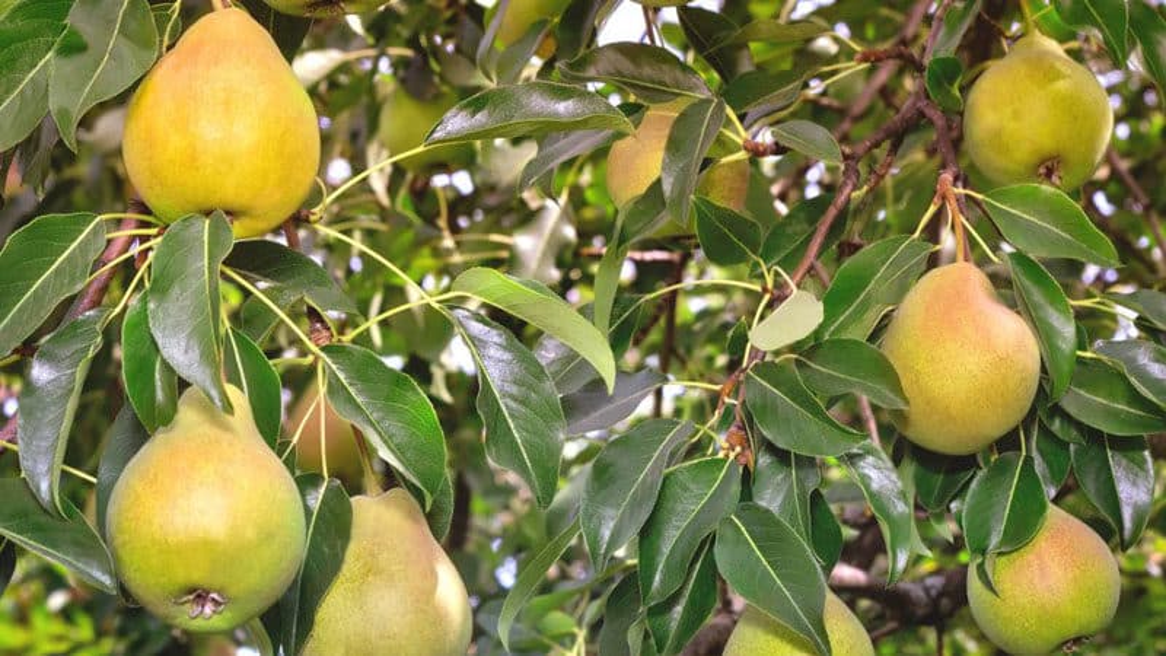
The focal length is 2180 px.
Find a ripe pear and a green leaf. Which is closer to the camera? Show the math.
Ripe pear: at (207, 518), depth ≈ 78.7 cm
Green leaf: at (526, 114), depth ≈ 90.1 cm
Compare the depths: 78.7 < 90.1
Closer: ripe pear
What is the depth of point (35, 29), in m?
0.858
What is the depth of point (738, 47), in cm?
115.9
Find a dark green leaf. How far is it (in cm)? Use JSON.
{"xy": [56, 403], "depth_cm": 82.7}
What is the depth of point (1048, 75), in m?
1.046
